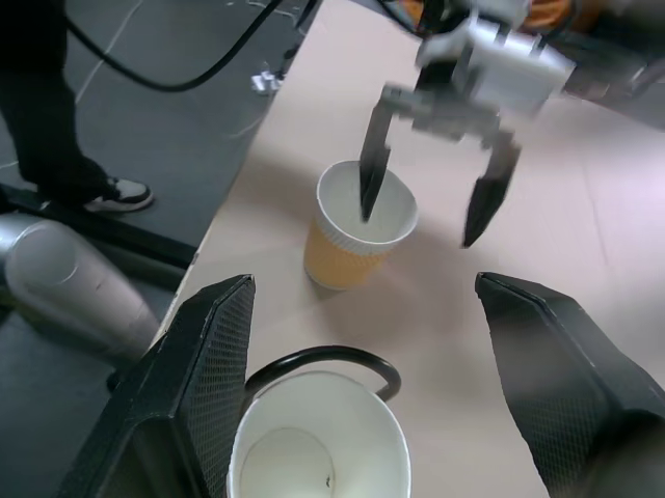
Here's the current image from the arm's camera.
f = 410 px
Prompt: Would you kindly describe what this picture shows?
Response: A robot gripper's view of a pale tabletop with two cups on it, another gripper reaching over one of them, and a person's leg and shoe in the background.

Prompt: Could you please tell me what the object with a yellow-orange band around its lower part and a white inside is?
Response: It is a cup.

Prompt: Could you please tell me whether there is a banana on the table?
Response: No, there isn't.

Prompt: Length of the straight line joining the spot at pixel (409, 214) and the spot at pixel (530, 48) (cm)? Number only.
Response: 12.4

